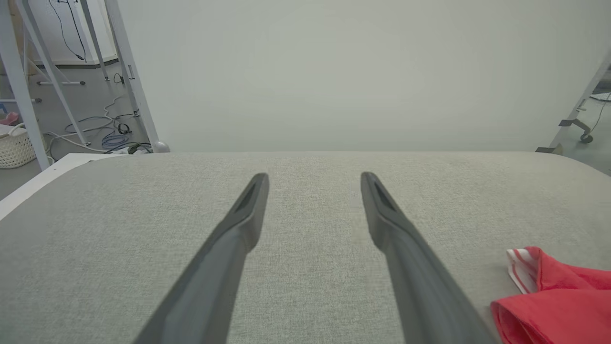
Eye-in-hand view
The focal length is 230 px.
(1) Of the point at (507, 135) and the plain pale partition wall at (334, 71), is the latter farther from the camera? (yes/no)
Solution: No
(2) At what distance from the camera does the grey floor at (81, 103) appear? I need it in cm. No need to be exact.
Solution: The grey floor at (81, 103) sits about 165 cm away.
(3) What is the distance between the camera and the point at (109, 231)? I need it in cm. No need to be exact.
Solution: I'd estimate 26 cm.
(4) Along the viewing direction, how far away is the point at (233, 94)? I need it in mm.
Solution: 603 mm from the camera.
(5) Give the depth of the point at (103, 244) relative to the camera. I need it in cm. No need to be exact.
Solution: It's roughly 24 cm from the lens.
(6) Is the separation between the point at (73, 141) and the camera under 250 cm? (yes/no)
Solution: Yes
